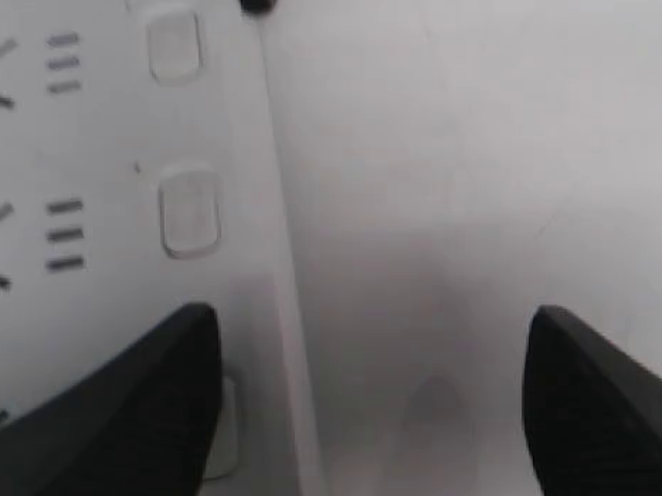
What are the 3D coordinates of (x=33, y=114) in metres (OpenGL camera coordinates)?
(-0.064, 0.029, -0.154)

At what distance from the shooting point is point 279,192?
158 mm

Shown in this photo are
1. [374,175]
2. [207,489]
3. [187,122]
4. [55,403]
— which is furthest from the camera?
[374,175]

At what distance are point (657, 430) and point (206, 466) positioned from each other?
79 mm

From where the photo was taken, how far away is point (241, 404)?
0.132 m

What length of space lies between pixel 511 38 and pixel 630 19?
0.102 feet

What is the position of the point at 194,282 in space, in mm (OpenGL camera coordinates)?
(-27, -7, -140)

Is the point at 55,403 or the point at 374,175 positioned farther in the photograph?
the point at 374,175

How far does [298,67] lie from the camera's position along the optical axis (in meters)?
0.182

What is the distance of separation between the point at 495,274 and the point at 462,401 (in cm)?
2.9

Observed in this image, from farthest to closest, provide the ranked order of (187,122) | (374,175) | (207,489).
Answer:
(374,175) > (187,122) > (207,489)

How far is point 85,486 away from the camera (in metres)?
0.071

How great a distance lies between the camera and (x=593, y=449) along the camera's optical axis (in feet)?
0.302

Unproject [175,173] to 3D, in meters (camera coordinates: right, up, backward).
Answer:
(-0.032, 0.016, -0.147)

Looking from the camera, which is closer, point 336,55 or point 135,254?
point 135,254

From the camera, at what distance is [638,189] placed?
0.531 feet

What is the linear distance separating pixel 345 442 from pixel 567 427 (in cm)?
6.2

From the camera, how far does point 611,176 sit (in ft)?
0.536

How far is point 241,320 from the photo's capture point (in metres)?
0.137

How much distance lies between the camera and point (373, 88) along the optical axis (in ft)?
0.582

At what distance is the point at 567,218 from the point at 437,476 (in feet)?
0.212

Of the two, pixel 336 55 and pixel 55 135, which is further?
pixel 336 55

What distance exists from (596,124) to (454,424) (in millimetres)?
80
